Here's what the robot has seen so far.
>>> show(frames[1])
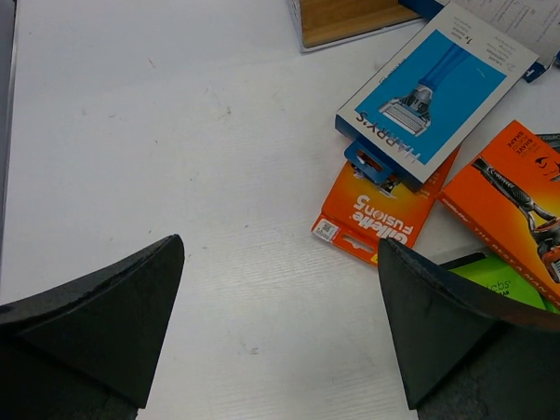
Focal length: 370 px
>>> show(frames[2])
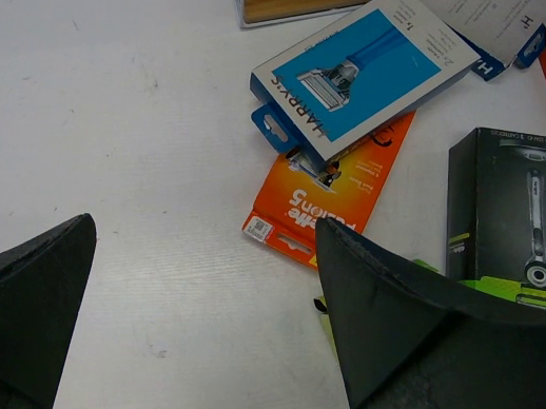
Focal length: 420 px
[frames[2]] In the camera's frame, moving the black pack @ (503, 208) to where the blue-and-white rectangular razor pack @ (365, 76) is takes 10.1 centimetres left, 12.0 centimetres up and 4.4 centimetres forward.
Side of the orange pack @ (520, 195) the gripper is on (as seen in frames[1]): left
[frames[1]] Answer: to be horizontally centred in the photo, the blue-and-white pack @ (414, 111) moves left.
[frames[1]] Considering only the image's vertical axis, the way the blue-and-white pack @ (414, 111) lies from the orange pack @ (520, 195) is up.
